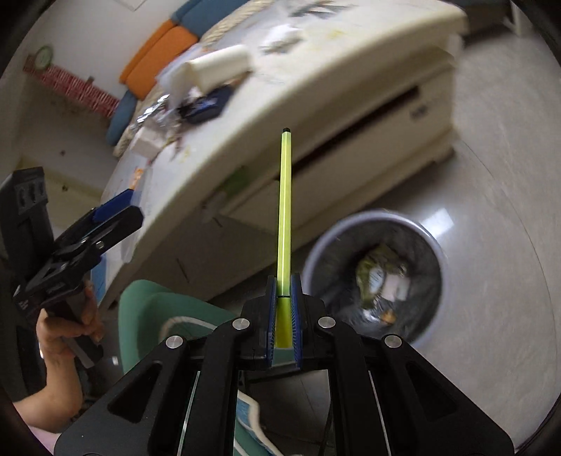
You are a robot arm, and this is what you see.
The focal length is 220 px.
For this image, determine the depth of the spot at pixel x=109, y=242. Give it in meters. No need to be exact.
0.11 m
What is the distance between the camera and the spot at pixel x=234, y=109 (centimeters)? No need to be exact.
25 cm
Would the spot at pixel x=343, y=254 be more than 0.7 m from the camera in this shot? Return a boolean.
false
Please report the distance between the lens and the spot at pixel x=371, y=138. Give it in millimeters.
348 mm
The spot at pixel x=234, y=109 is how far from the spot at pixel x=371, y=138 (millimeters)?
248 mm
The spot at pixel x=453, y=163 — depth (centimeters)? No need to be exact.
45 cm
